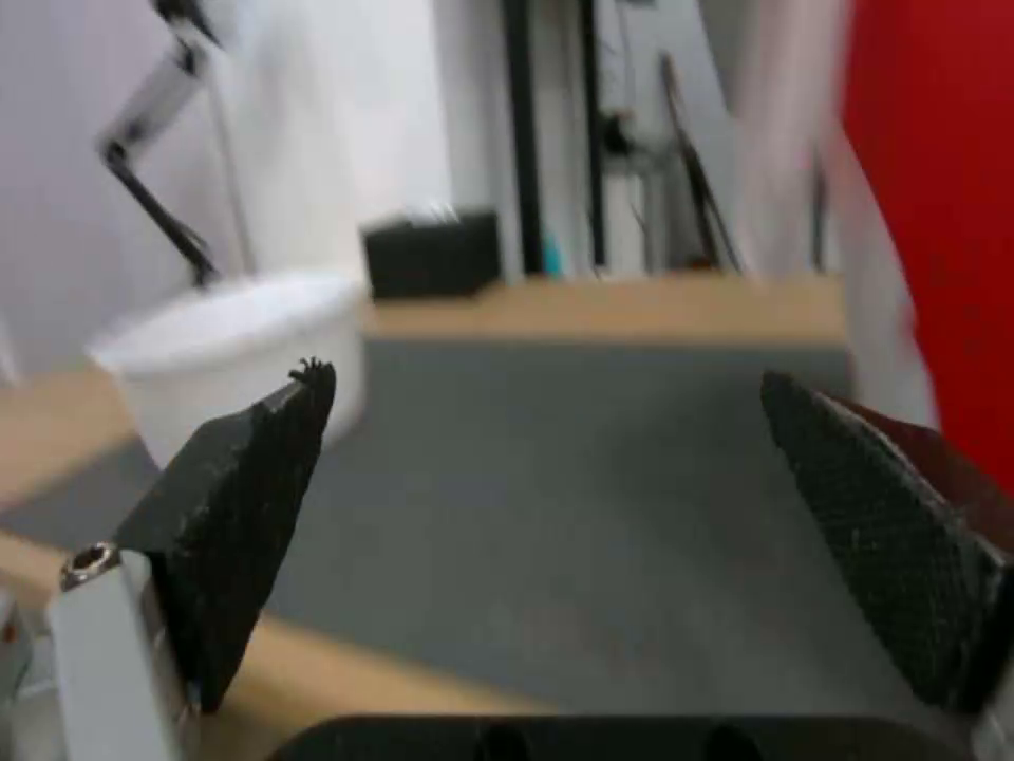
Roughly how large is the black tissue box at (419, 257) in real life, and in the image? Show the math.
Physical size: about 21.7 cm
Opposite edges: (368, 263), (498, 250)
Size in pixels = sqrt((498 - 368)^2 + (263 - 250)^2) = 131 px
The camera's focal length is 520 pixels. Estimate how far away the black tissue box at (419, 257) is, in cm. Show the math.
Depth = focal length * physical size / size in pixels = 520 * 21.7 / 131 = 86.1 cm
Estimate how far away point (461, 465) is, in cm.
40.9
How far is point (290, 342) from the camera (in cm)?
40.7
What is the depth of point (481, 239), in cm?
81.7
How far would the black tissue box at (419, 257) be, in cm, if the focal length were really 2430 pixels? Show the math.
Depth = focal length * physical size / size in pixels = 2430 * 21.7 / 131 = 402.5 cm
